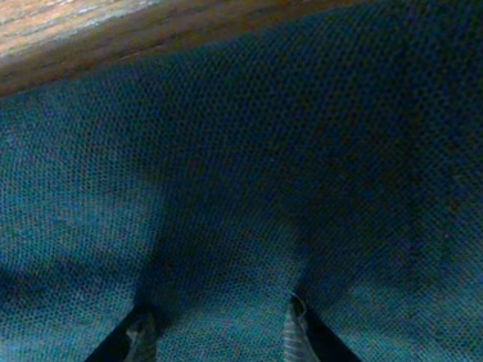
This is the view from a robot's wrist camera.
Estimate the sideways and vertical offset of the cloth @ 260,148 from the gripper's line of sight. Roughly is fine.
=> Right 1 cm / up 5 cm.
